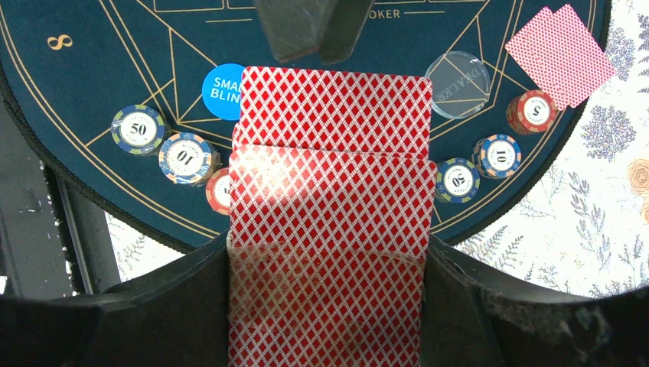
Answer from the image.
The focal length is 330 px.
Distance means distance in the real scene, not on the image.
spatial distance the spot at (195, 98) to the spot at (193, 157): 6 centimeters.
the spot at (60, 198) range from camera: 28 centimeters.
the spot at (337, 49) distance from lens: 13 centimeters.
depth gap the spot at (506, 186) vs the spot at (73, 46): 5 centimeters.
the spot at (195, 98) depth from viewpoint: 29 centimeters.
